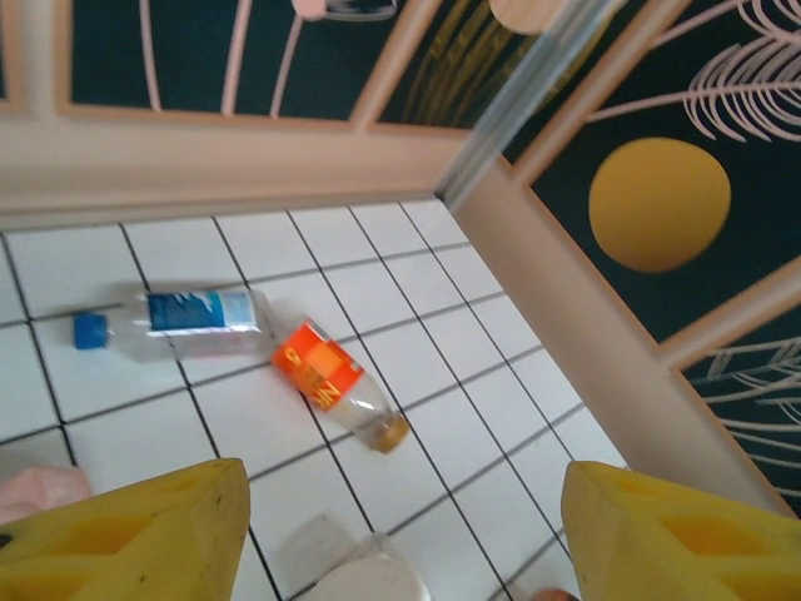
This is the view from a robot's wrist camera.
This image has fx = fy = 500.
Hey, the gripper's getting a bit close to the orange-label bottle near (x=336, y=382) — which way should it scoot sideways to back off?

right

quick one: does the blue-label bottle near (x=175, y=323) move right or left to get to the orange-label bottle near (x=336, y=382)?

right

